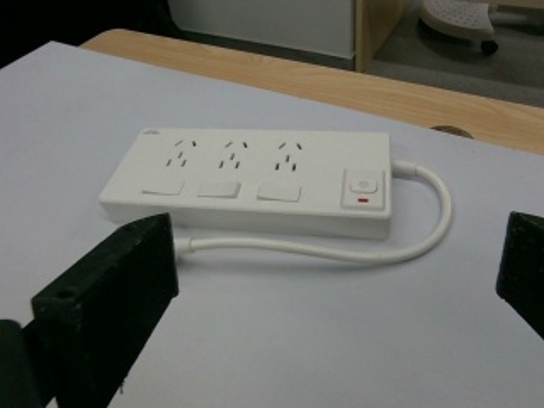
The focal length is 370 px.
the power strip distance to camera (millimetres) = 265
the power strip span (millimetres) = 209
